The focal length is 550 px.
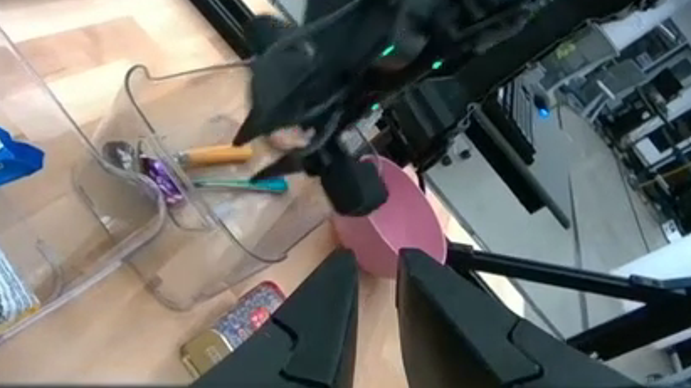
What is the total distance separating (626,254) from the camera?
13.257 ft

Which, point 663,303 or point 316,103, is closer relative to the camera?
point 316,103

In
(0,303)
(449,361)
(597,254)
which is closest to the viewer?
(449,361)

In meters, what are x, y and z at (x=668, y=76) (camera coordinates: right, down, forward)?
(2.621, -0.959, 4.442)

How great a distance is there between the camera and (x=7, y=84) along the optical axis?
1.333 ft

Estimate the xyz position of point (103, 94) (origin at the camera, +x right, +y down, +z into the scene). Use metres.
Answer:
(-0.216, -0.088, 0.475)

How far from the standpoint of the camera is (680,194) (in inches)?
178.34

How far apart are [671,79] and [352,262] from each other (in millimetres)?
5156

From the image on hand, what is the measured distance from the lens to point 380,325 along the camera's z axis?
1.944 ft

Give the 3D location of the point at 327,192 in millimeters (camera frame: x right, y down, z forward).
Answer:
(-15, -2, 425)

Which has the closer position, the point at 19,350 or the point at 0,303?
the point at 0,303

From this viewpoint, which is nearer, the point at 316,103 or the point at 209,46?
the point at 316,103

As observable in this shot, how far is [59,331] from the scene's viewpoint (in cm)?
34.1

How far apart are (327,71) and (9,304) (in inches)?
8.90

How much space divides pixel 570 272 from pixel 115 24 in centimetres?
59.8

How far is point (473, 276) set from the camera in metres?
0.770

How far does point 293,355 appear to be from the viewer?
0.065 metres

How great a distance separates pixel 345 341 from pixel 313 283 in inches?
0.64

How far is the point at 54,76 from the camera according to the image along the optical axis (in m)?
0.444

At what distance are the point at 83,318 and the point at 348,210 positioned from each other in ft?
0.656

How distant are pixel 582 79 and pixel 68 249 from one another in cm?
467.1

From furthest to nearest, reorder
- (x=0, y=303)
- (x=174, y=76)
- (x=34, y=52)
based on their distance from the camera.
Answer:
1. (x=174, y=76)
2. (x=34, y=52)
3. (x=0, y=303)

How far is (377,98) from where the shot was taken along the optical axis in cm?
41.2
